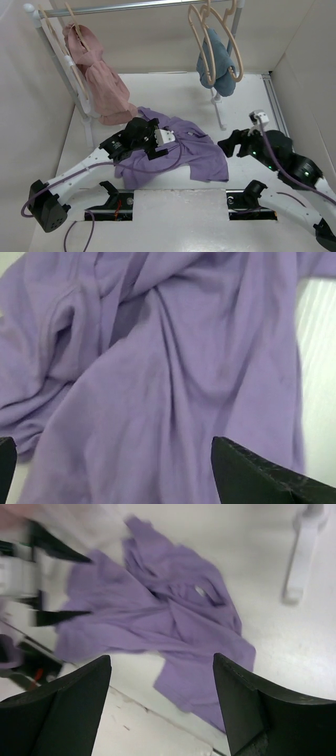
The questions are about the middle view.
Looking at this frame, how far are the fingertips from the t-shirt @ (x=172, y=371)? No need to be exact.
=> Roughly 12 centimeters.
